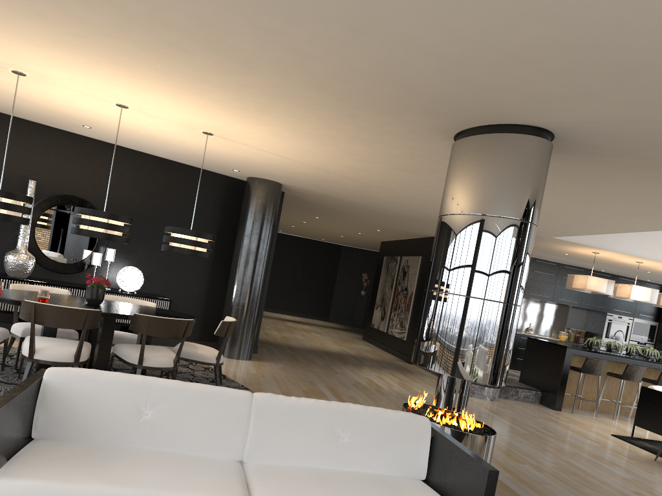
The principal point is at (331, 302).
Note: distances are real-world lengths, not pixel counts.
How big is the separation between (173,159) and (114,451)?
21.1ft

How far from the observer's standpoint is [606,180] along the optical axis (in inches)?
199

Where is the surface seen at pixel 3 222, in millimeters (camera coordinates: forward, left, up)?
(7225, 4145, 1016)

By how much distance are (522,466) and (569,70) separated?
3.77m

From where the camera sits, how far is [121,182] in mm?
7956

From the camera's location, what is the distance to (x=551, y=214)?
715 cm

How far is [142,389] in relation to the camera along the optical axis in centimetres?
268

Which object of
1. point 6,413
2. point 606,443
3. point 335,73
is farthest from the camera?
point 606,443

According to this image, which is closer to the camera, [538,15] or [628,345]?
[538,15]

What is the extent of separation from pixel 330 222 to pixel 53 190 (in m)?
6.62

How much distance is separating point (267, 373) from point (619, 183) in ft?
16.1

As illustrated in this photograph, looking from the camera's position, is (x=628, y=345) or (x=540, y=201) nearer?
(x=540, y=201)

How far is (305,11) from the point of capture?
2886 mm

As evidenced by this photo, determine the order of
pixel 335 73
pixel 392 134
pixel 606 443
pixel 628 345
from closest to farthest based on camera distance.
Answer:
pixel 335 73, pixel 392 134, pixel 606 443, pixel 628 345

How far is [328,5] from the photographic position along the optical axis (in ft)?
9.13

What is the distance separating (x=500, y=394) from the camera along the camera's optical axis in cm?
956

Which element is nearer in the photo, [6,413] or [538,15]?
[6,413]

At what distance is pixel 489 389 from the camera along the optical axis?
9.08 meters

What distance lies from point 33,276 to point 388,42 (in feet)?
20.3

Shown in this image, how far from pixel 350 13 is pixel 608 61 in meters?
1.30

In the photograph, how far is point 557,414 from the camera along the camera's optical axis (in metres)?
8.99

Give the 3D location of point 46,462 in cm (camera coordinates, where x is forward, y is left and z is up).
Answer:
(226, 113, -63)

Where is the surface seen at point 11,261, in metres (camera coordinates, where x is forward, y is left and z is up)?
(6.89, 3.85, 0.49)
